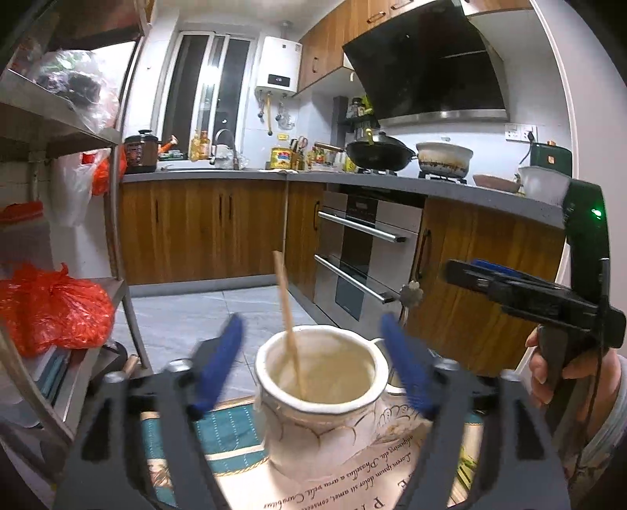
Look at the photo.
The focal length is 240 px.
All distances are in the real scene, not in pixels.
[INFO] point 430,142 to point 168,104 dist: 2006 millimetres
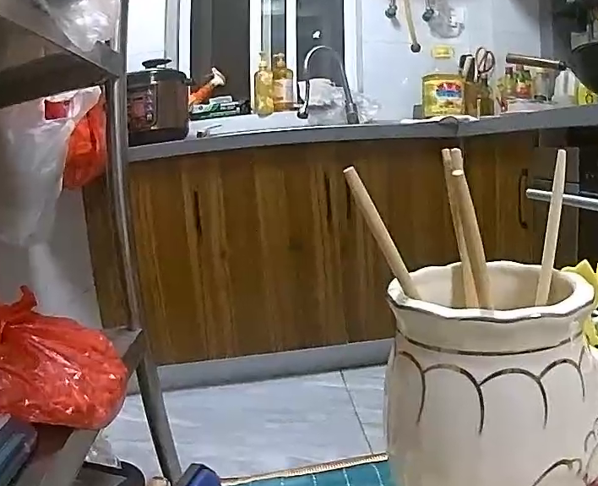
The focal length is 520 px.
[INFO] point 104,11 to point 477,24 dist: 1793 millimetres
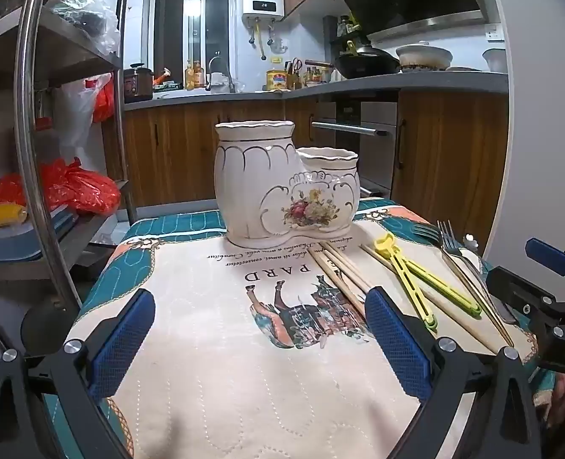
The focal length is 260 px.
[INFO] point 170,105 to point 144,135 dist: 248 millimetres
